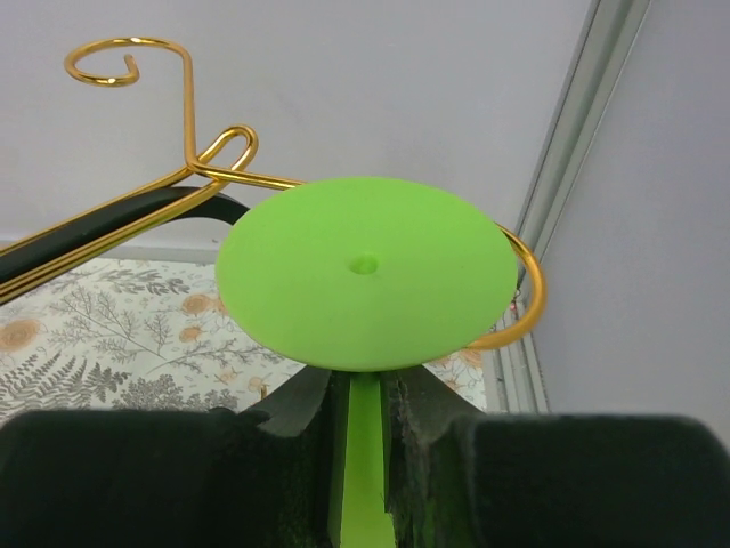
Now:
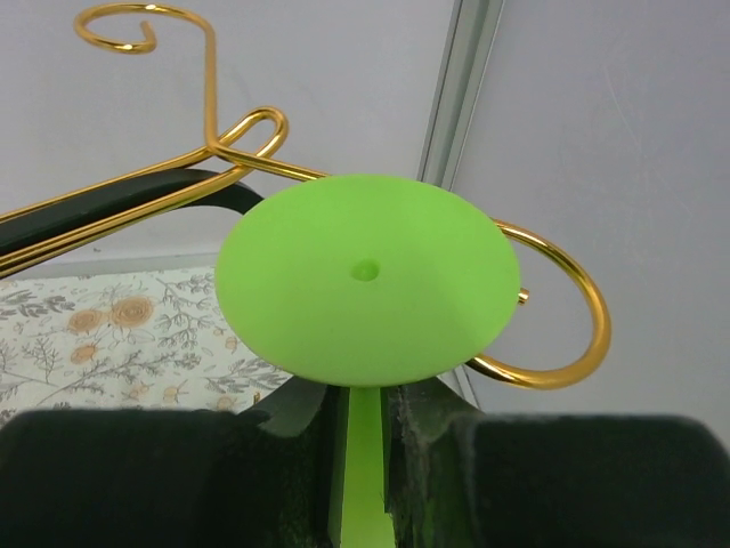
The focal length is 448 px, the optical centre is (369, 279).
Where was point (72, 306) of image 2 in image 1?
[187, 289]
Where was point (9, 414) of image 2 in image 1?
[127, 377]
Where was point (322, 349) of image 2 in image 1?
moved
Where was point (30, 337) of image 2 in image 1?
[151, 312]
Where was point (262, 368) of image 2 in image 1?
hidden
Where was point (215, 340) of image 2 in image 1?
hidden
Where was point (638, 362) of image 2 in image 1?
out of view
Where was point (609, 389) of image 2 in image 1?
hidden
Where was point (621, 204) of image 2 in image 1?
out of view
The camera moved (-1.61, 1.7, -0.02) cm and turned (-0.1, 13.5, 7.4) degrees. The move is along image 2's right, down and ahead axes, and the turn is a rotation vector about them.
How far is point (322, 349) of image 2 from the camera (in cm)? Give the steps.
Same point in image 1: it moved, so can't triangulate
Depth ≈ 9.1 cm
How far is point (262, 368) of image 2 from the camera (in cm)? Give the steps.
Same point in image 1: hidden, so can't triangulate
Depth ≈ 40.9 cm
